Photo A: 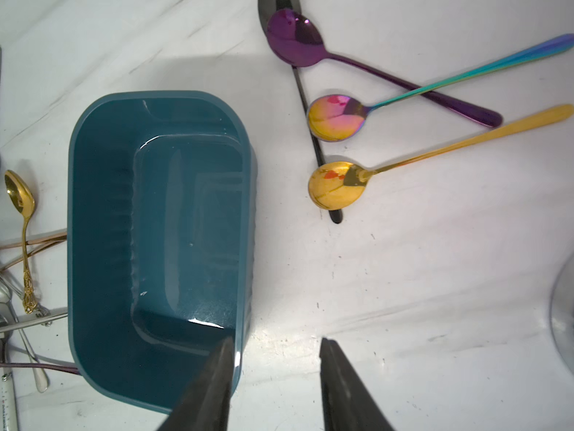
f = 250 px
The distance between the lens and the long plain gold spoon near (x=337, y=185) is 21 centimeters.
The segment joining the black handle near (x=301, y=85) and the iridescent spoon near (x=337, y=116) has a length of 5 centimeters.
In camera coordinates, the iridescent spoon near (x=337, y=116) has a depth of 21 centimeters.
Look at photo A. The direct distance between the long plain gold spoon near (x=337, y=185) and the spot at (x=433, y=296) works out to 13 centimeters.
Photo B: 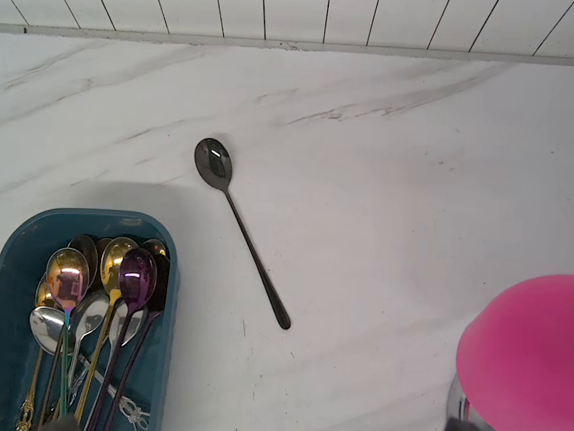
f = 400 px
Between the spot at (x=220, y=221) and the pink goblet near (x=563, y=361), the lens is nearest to the pink goblet near (x=563, y=361).
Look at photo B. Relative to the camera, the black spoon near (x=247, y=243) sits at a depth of 42 centimeters.
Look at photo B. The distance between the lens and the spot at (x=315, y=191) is 44 centimeters.
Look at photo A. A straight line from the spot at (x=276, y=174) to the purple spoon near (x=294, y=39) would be 11 centimeters long.
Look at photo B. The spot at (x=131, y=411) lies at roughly 35 centimeters from the camera.
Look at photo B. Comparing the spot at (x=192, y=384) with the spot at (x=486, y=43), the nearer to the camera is the spot at (x=192, y=384).
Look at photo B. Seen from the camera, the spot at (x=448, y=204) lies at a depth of 44 centimeters.
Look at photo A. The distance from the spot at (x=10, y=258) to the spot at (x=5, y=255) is 1 centimeter.
